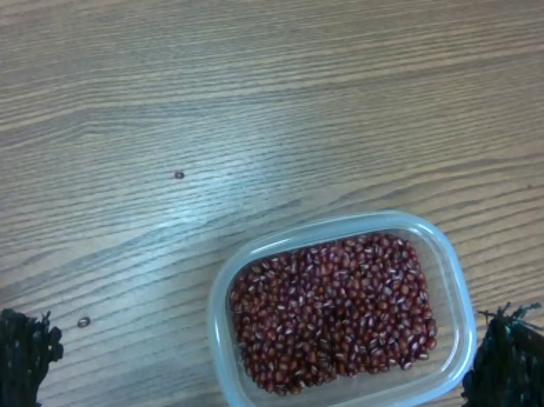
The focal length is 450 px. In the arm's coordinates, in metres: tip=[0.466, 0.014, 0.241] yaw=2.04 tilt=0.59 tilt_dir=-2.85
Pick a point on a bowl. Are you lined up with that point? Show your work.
Bowl: pixel (363, 398)
Spot straight below the gripper: (234, 276)
Offset right in the image: about 0.081 m
Offset up in the image: about -0.075 m
Image right, in the arm's axes = (cos(yaw), sin(yaw)) = (cos(2.04), sin(2.04)) = (-0.452, 0.892)
Image up, in the arm's axes = (-sin(yaw), cos(yaw)) = (-0.892, -0.452)
Move = offset right * image right + offset up * image up = 0.081 * (-0.452, 0.892) + (-0.075) * (-0.892, -0.452) = (0.030, 0.106) m
Goal = tip + move = (0.466, 0.014) + (0.030, 0.106) = (0.496, 0.120) m
Distance to move = sqrt(0.030^2 + 0.106^2) = 0.110 m
Lined up (within 0.02 m)? 0.110 >= 0.02, so no
